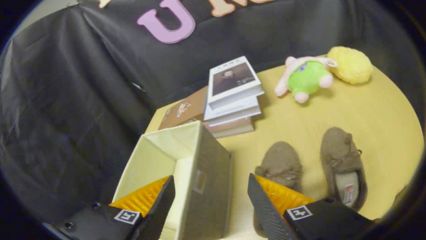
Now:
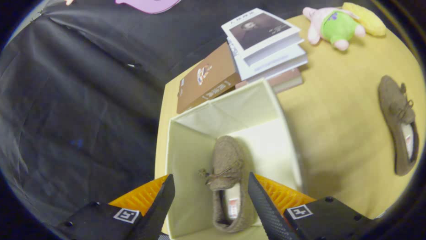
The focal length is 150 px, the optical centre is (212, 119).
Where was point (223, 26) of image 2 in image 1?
[211, 70]
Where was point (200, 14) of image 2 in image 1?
[201, 53]
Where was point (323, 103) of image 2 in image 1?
[263, 149]
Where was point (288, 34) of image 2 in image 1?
[249, 86]
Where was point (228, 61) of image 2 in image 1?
[202, 102]
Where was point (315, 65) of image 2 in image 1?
[271, 116]
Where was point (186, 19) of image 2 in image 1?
[189, 56]
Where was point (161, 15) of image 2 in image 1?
[170, 46]
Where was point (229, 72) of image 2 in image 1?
[198, 112]
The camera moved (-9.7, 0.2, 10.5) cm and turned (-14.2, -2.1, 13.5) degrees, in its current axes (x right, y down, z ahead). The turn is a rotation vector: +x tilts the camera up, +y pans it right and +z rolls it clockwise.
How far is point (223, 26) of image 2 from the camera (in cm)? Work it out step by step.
In image 1: (211, 70)
Lens distortion: too large to triangulate
Depth by eye ≈ 47.2 cm
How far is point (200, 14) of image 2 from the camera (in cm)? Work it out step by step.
In image 1: (201, 53)
Lens distortion: too large to triangulate
Depth by eye ≈ 57.2 cm
